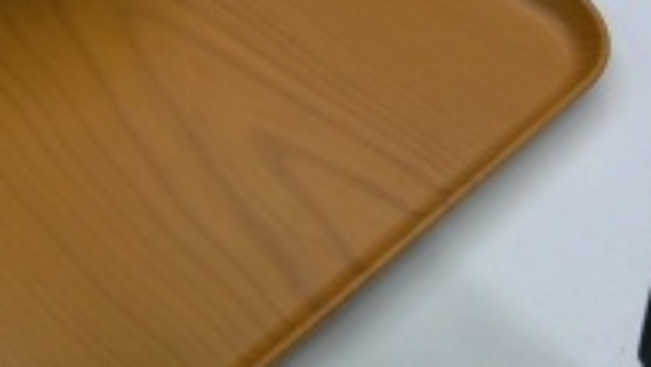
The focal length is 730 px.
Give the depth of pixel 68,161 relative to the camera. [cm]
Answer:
22.7 centimeters
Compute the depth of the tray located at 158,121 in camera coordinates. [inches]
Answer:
9.4 inches
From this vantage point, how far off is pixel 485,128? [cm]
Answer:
24.6 centimeters
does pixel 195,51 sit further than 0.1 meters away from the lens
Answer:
yes
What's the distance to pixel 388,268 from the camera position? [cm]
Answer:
21.7 centimeters
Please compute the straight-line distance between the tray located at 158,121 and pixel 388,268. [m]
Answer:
0.089 meters
